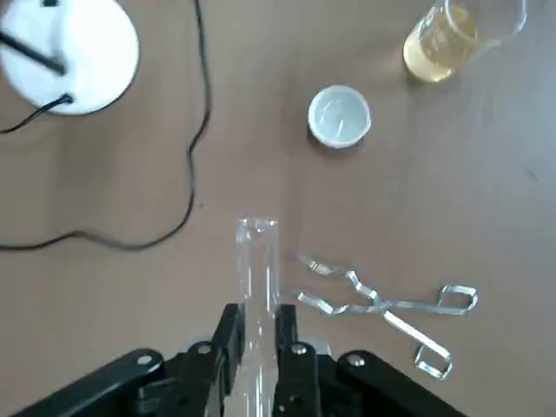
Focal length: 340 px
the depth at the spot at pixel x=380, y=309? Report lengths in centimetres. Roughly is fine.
around 39 cm

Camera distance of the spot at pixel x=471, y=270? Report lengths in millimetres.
around 404 mm

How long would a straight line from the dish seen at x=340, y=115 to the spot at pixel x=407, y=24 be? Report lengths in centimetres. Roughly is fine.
around 15 cm

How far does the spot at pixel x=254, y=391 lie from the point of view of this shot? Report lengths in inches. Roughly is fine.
around 6 in

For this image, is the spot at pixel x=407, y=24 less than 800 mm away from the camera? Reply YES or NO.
YES

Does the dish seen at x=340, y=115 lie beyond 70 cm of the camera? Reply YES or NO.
NO

